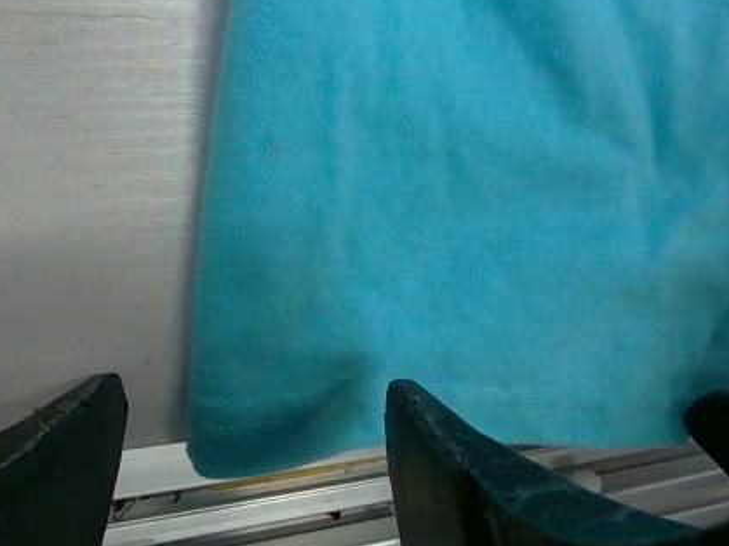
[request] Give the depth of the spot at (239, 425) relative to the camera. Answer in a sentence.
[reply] In camera coordinates, the spot at (239, 425) has a depth of 0.151 m.
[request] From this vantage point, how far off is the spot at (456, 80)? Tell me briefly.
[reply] The depth of the spot at (456, 80) is 0.146 m.
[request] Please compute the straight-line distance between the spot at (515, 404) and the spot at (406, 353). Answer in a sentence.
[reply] The direct distance between the spot at (515, 404) and the spot at (406, 353) works out to 0.038 m.
